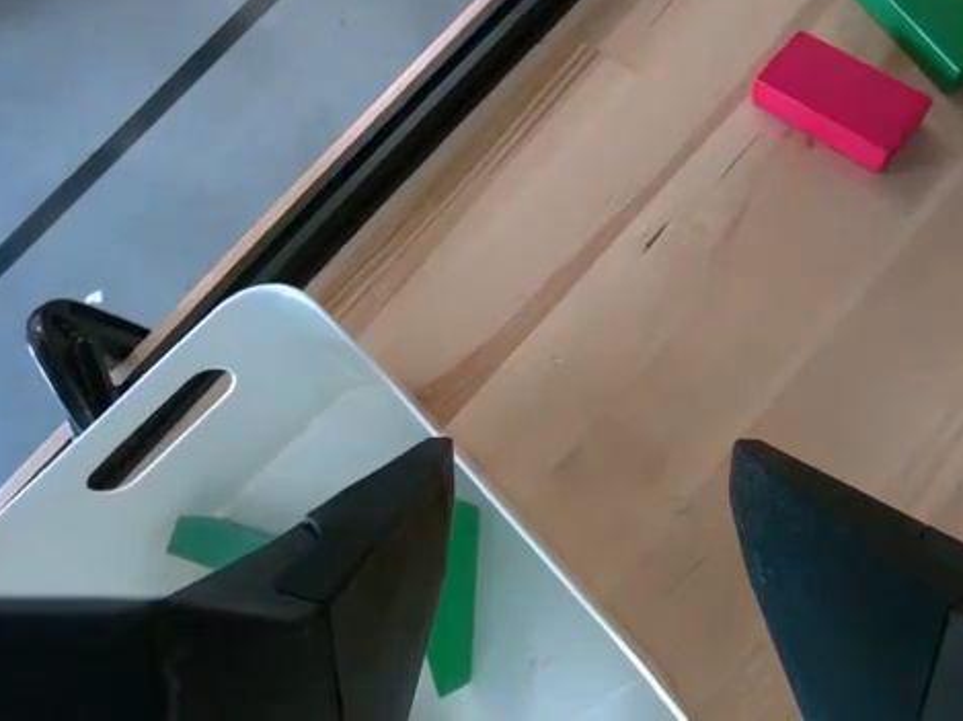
Q1. With respect to the red block at (840,101), does a leftward slide of the gripper in the camera image move it toward it or away from it?
a: toward it b: away from it
A1. b

Q2. If this photo were rotated 180 degrees, would the green block at (933,19) end up right of centre?
a: no b: yes
A2. a

